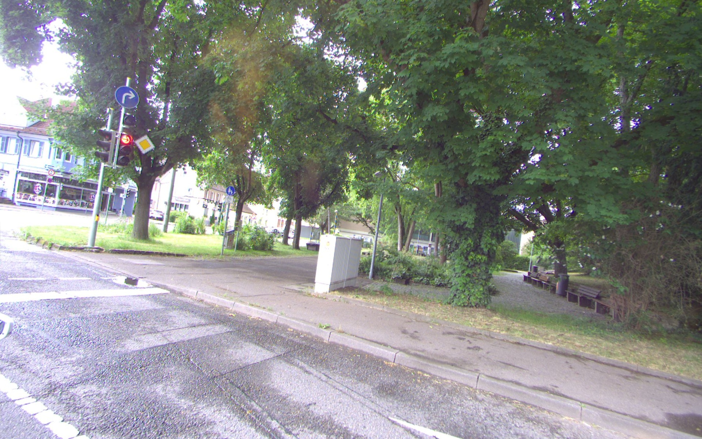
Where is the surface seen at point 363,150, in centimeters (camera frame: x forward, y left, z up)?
(972, -29, 205)

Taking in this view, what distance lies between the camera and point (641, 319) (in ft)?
24.1

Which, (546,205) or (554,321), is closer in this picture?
(546,205)

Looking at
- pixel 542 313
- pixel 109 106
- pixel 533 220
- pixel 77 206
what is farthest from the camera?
pixel 77 206

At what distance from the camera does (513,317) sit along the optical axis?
851cm

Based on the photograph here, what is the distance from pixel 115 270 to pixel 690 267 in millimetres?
12320

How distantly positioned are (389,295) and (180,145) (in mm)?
10583

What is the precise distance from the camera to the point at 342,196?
28.7m

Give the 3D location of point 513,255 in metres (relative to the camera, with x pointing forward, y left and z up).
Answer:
(43.03, -19.25, -2.95)

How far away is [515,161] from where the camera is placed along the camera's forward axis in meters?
8.08

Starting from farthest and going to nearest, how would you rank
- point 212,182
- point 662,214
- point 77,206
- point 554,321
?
1. point 77,206
2. point 212,182
3. point 554,321
4. point 662,214

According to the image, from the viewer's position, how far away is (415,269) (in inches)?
630

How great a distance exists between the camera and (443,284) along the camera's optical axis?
14.9m

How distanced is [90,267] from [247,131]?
6380 mm

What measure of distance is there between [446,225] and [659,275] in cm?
424

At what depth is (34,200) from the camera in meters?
36.4

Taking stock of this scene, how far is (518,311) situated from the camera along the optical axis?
967 cm

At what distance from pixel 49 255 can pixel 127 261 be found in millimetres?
1757

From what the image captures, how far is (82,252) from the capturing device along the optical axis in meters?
10.2

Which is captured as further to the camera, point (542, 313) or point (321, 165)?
point (321, 165)

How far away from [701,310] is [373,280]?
921cm

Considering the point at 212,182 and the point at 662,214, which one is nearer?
the point at 662,214

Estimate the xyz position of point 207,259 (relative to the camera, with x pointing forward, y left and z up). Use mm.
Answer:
(13563, 5436, -1108)
